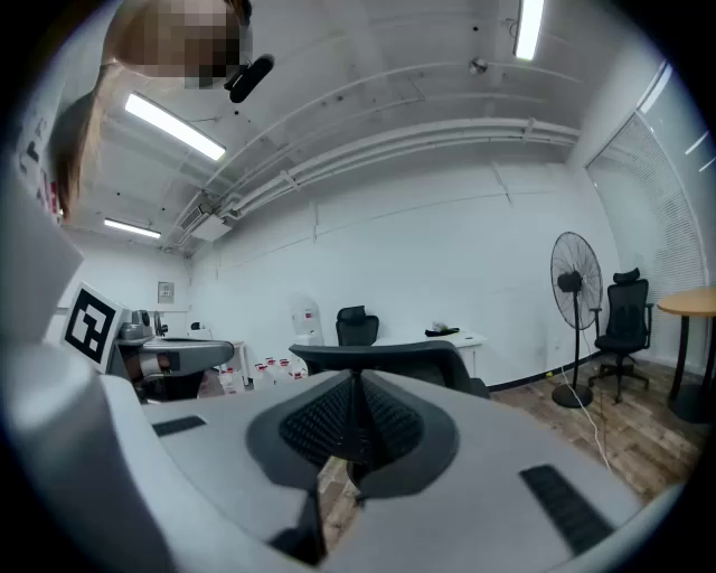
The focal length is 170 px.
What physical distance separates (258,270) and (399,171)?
2.702 m

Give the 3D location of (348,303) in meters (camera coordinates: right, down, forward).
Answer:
(-0.126, 0.225, 2.019)

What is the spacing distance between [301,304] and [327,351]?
1888 mm

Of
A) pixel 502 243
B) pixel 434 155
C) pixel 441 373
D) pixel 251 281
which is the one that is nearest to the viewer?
pixel 441 373

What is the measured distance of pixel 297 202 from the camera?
2.548 m

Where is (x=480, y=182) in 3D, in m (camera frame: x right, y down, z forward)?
(1.527, -1.287, 1.644)

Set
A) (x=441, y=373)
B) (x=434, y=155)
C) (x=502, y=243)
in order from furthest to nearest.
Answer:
(x=434, y=155), (x=502, y=243), (x=441, y=373)

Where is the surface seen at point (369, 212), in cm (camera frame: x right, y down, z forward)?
(14.1, -95.7, 208.6)

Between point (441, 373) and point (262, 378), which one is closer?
point (441, 373)

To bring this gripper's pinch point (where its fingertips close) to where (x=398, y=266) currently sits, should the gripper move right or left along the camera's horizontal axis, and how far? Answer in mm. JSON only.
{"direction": "right", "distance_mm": 460}

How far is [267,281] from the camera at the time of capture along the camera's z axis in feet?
8.299

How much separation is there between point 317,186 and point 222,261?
8.844ft

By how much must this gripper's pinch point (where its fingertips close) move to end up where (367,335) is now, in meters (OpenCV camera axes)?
(0.100, 0.485, 1.659)

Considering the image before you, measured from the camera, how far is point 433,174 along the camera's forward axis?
73.30 inches

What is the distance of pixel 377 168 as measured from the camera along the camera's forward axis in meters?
2.142

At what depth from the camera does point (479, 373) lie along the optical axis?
143.8 centimetres

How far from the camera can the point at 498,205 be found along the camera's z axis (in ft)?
5.080

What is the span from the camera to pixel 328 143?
87.25 inches

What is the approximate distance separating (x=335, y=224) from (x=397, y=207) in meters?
0.869

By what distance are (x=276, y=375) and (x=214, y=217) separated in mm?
2912

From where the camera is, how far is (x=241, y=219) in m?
3.045

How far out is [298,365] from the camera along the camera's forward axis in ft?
6.126

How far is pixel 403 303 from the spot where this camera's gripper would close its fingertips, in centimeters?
177.2

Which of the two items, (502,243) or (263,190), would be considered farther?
(263,190)

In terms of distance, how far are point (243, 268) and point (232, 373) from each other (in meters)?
1.907

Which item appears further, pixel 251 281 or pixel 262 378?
pixel 251 281

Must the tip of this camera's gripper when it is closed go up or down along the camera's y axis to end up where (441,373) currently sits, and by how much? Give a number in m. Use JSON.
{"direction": "down", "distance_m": 0.084}
